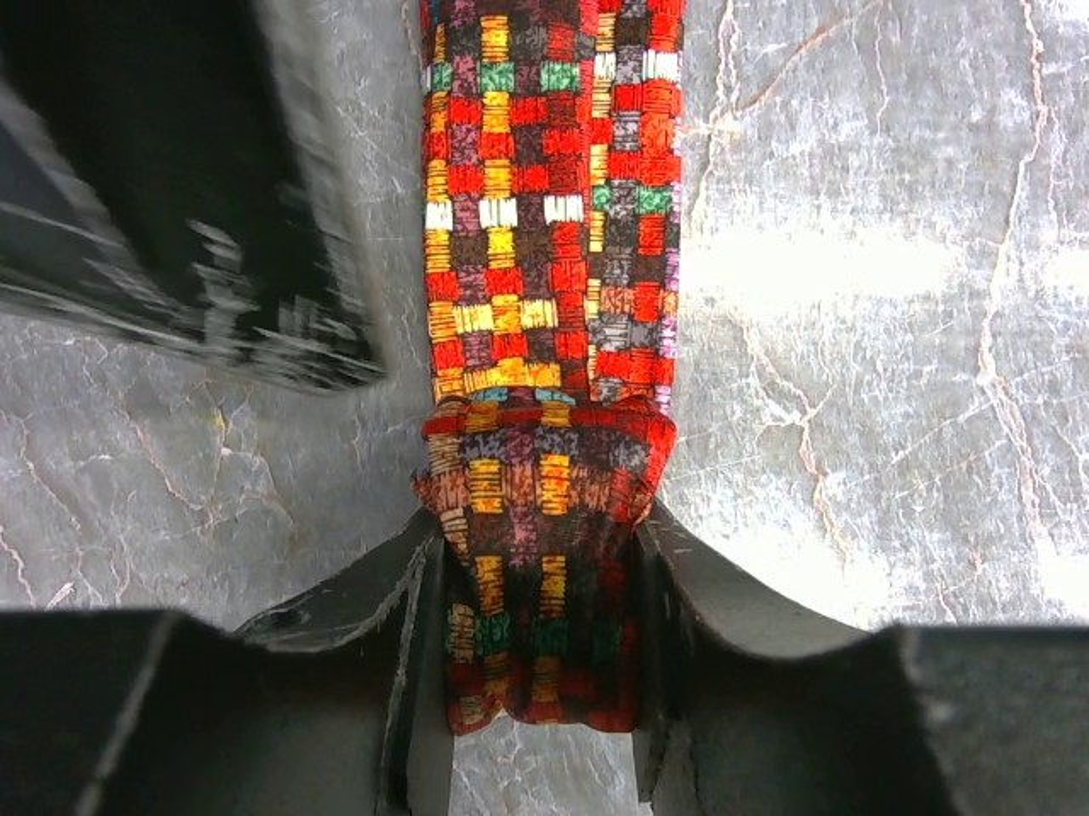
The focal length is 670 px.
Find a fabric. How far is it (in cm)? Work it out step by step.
Location: (553, 94)
Edges: (432, 364), (672, 367)
Apparent size = sqrt((672 - 432)^2 + (367 - 364)^2) = 240 px
Physical size ≈ 5.3 cm
Depth = focal length * physical size / apparent size = 670 * 5.3 / 240 = 14.8 cm
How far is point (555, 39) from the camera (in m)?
0.139
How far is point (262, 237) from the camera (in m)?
0.077
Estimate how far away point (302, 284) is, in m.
0.085
